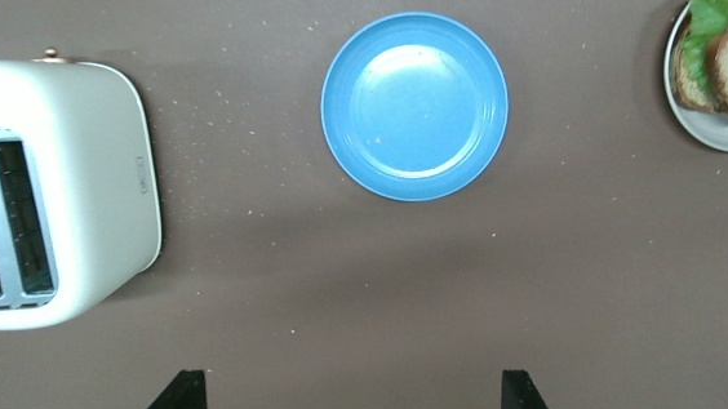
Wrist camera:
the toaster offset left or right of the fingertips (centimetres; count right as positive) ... -24.9
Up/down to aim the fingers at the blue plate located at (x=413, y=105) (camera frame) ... up
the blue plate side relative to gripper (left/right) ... right
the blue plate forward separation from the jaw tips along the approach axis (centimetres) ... 39.4
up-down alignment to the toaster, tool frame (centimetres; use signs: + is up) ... 1.4
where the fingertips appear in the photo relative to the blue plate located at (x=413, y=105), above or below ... below
